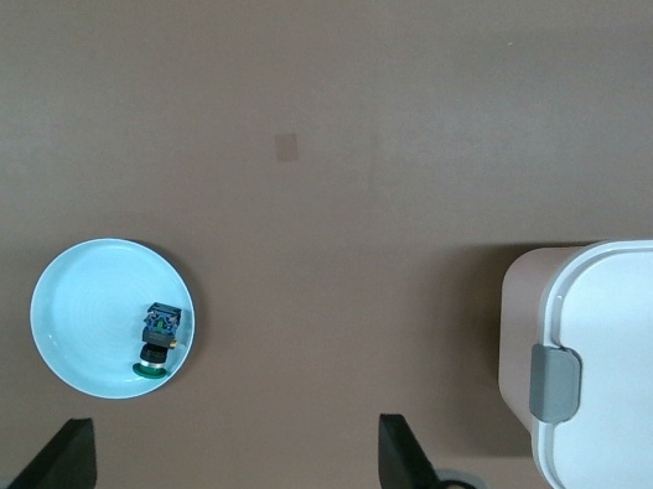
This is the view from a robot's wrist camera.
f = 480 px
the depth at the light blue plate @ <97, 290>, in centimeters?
54.7 cm, roughly.
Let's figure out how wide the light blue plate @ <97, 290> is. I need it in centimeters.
roughly 18.3 cm
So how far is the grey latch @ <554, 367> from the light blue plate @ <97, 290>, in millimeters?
I'd say 461 mm.
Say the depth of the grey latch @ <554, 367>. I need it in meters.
The camera is 0.393 m from the grey latch @ <554, 367>.
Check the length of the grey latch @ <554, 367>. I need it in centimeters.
It comes to about 6.3 cm.
